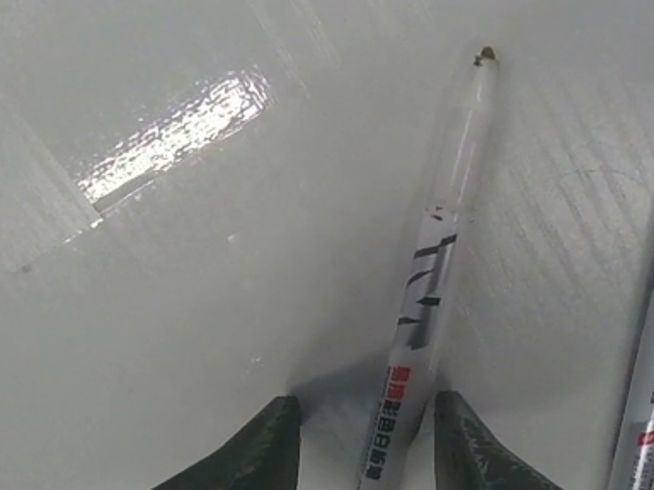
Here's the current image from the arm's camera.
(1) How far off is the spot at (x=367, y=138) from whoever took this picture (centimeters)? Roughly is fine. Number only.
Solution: 13
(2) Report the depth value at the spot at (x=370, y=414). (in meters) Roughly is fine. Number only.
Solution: 0.15
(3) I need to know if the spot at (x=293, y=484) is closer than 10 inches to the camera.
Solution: Yes.
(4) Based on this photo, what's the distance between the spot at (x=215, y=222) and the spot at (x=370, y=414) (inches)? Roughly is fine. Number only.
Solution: 2
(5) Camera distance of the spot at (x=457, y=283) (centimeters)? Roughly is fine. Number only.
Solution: 13
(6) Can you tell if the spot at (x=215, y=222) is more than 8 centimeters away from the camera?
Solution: Yes.
